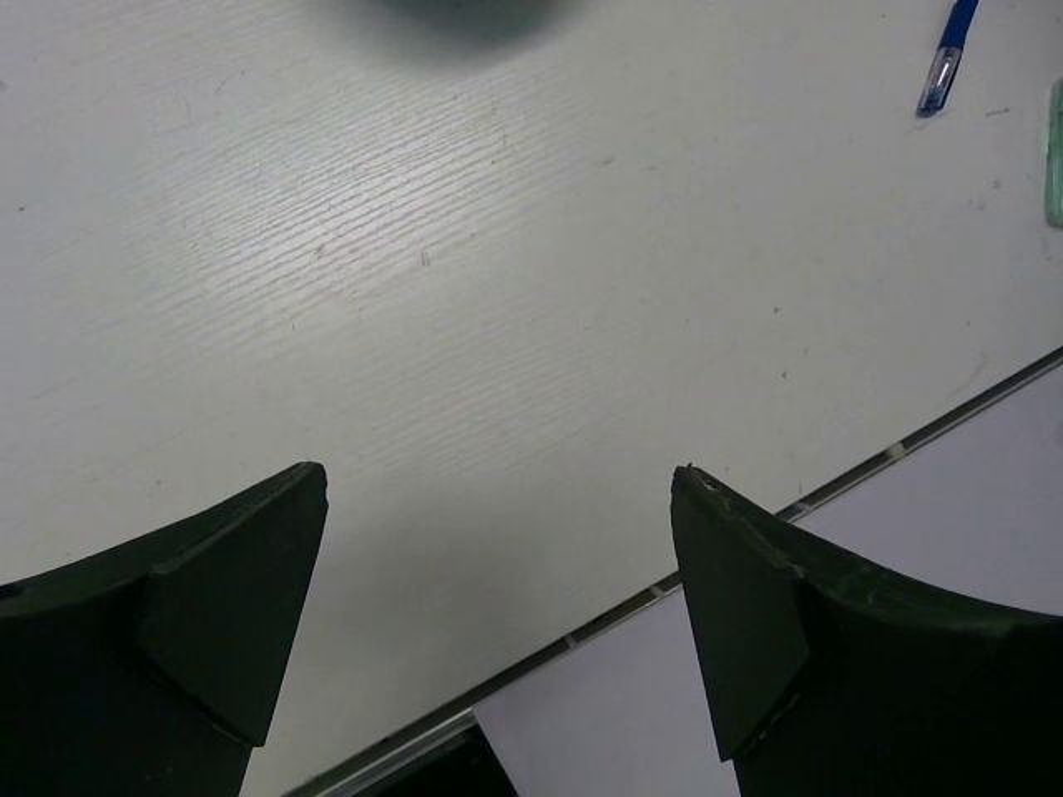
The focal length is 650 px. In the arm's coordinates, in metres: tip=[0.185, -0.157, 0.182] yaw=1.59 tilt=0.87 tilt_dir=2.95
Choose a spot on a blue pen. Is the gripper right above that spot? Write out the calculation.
Blue pen: pixel (947, 58)
Going straight down, the gripper lands at: (429, 424)
Gap right in the image ≈ 0.281 m
Gap up in the image ≈ 0.197 m
Image right, in the arm's axes = (cos(yaw), sin(yaw)) = (cos(1.59), sin(1.59)) = (-0.019, 1.000)
Image up, in the arm's axes = (-sin(yaw), cos(yaw)) = (-1.000, -0.019)
Move = gap right × image right + gap up × image up = 0.281 × (-0.019, 1.000) + 0.197 × (-1.000, -0.019) = (-0.202, 0.277) m
New position = tip + move = (0.185, -0.157) + (-0.202, 0.277) = (-0.017, 0.120) m
Distance to move = √((-0.202)² + 0.277²) = 0.343 m
Lined up (within 0.02 m)? 0.343 ≥ 0.02, so no
